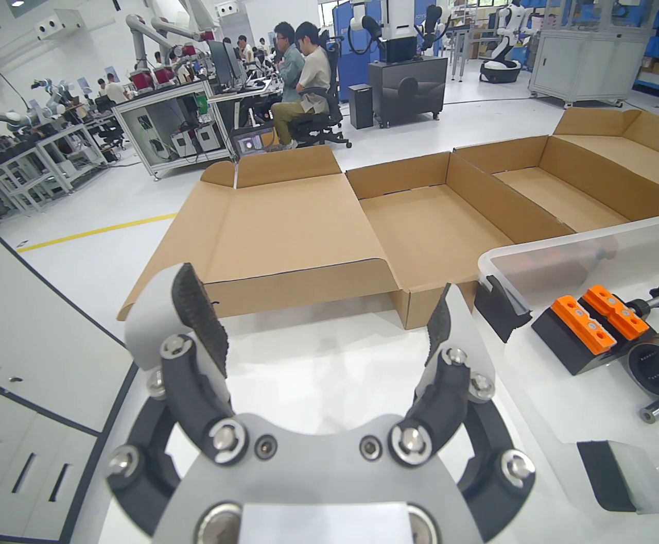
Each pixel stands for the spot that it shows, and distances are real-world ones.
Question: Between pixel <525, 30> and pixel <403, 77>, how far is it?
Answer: 3.46 meters

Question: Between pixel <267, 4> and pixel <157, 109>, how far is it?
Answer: 3.68 meters

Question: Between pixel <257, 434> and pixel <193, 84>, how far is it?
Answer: 3.54 meters

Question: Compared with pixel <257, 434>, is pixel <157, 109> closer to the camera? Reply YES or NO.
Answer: NO

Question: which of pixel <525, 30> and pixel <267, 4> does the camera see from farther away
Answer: pixel <267, 4>

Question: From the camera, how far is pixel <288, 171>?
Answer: 0.48 meters

